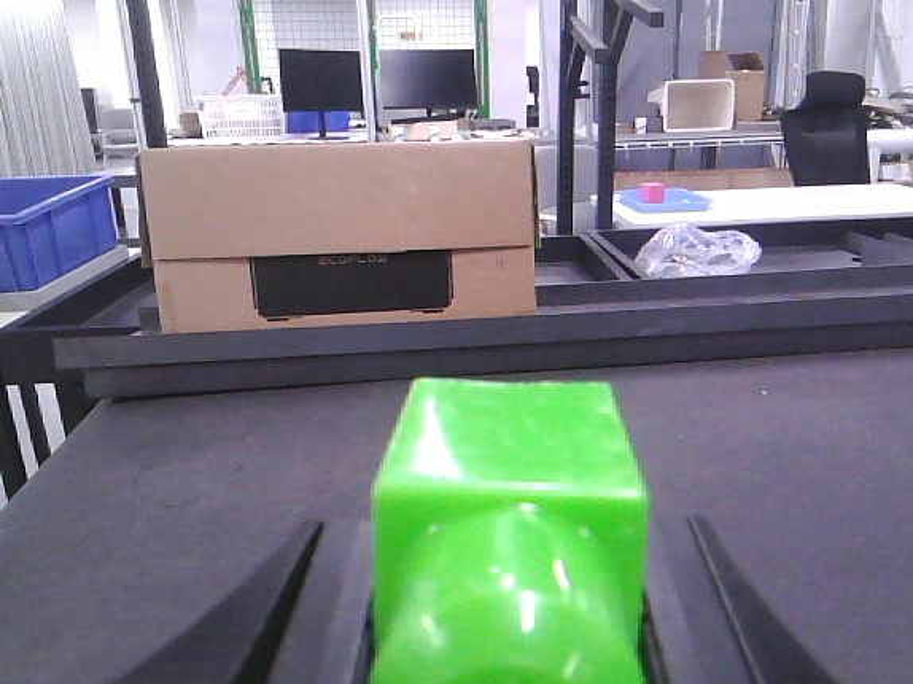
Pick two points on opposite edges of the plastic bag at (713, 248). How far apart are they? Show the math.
True span ≈ 25.2 cm
Opposite edges: (639, 252), (758, 246)
Apparent span = √((758 − 639)² + (252 − 246)²) = 119 px
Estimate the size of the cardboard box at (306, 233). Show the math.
True span ≈ 44.9 cm
Opposite edges: (151, 241), (534, 223)
Apparent span = √((534 − 151)² + (241 − 223)²) = 383 px
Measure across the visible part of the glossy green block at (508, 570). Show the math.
True span ≈ 3.0 cm
Opposite edges: (375, 570), (642, 572)
Apparent span = √((642 − 375)² + (572 − 570)²) = 267 px
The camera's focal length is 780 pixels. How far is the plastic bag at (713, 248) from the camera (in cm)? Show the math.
Depth = focal length × true span / apparent span = 780 × 25.2 / 119 = 165.2 cm
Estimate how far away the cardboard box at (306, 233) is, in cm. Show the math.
Depth = focal length × true span / apparent span = 780 × 44.9 / 383 = 91.4 cm
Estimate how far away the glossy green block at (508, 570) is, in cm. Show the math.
Depth = focal length × true span / apparent span = 780 × 3.0 / 267 = 8.8 cm
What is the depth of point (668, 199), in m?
2.331
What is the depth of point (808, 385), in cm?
94.2
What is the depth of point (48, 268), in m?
1.490
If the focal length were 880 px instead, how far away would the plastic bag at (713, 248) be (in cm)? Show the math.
Depth = focal length × true span / apparent span = 880 × 25.2 / 119 = 186.4 cm
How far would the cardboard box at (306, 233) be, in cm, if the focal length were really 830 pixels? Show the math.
Depth = focal length × true span / apparent span = 830 × 44.9 / 383 = 97.3 cm
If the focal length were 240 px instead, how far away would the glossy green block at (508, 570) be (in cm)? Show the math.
Depth = focal length × true span / apparent span = 240 × 3.0 / 267 = 2.7 cm
